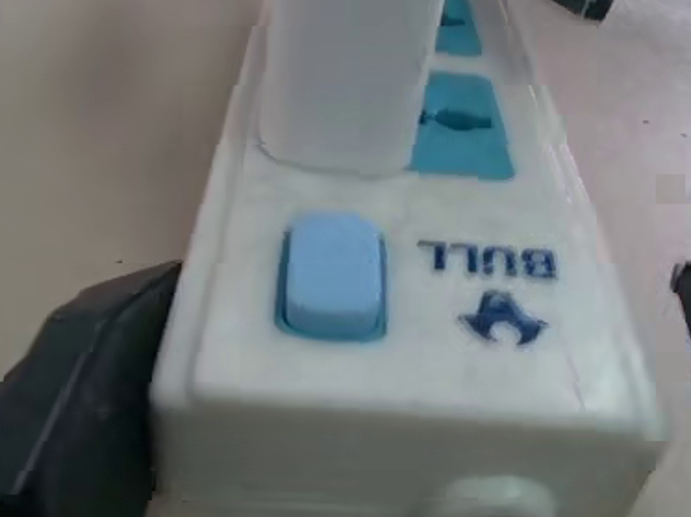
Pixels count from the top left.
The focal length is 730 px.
Compute the norm of the vector from the pale blue switch at pixel (332, 275) to point (378, 214). [centimeters] Answer in JSON. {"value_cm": 1.7}
Compute the norm of the vector from point (673, 110) to point (110, 37). [centimeters] Answer in JSON. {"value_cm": 15.9}
Compute the norm of the vector from point (82, 356) to point (673, 162). [centimeters] Answer in JSON. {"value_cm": 16.2}
